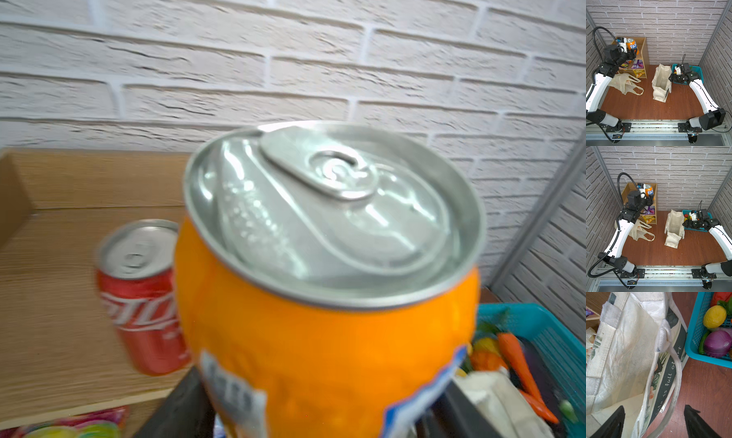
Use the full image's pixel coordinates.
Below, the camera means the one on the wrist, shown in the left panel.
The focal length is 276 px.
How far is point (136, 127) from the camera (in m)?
0.364
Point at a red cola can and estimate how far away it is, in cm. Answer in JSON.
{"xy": [142, 300], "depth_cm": 17.4}
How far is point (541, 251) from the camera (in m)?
0.741
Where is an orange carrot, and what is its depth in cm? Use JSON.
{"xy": [517, 360], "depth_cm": 57.8}
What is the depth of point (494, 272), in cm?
84.8
